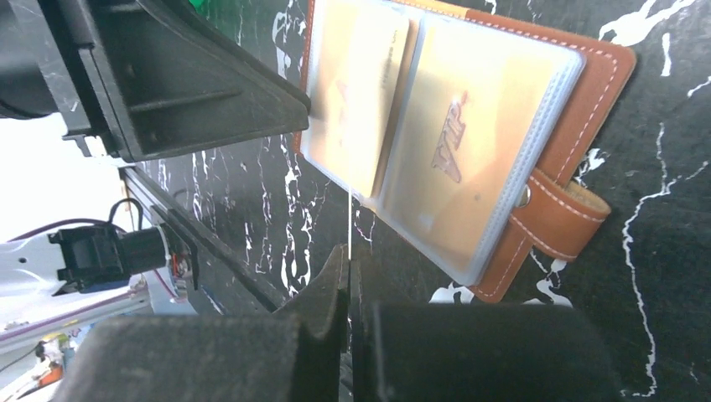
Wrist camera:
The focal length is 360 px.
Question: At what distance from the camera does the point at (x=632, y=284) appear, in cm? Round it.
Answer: 12 cm

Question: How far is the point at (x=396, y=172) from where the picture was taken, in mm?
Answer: 169 mm

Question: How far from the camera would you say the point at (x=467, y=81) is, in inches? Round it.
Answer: 5 in

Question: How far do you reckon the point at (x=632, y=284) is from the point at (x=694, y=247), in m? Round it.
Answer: 0.02 m

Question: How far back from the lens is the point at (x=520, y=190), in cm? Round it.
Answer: 13 cm

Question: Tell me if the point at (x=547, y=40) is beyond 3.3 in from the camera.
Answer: yes

